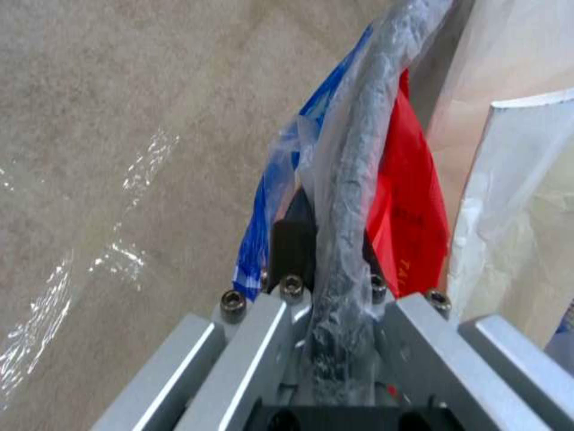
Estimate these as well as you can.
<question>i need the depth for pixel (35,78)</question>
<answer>Somewhere near 47.4 cm.</answer>
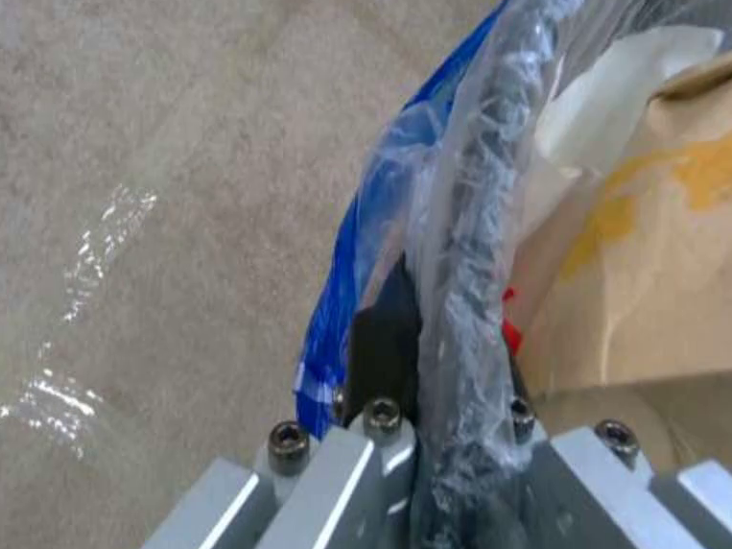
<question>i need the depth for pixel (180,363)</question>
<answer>Somewhere near 46.7 cm.</answer>
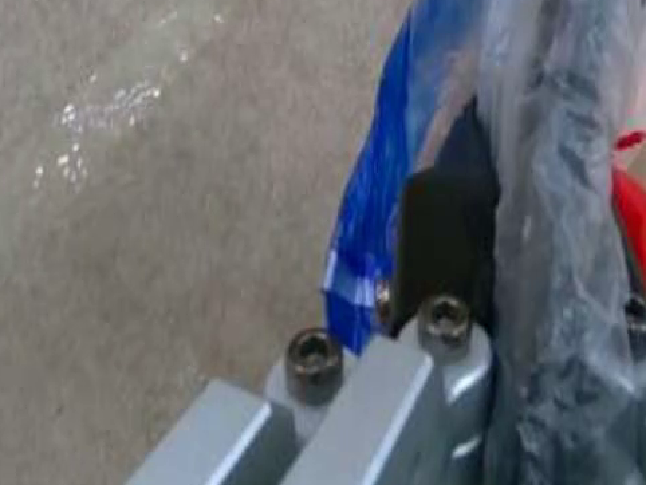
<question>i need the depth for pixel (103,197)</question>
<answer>Somewhere near 48.6 cm.</answer>
